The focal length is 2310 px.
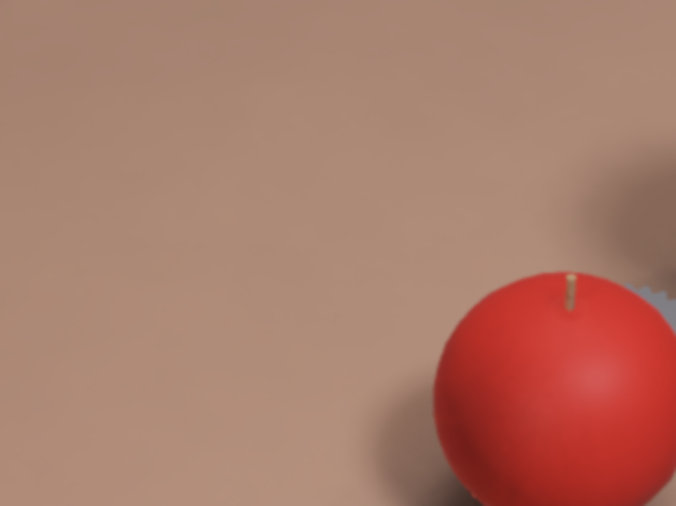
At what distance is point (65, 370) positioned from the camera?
68.7cm

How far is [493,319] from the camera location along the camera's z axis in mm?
608

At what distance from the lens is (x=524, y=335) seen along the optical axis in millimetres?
599

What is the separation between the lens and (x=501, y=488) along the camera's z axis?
603mm

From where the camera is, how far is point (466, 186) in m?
0.756

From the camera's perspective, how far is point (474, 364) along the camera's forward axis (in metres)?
0.603

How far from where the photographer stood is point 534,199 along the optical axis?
2.462ft

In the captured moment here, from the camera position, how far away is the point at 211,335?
0.699 m
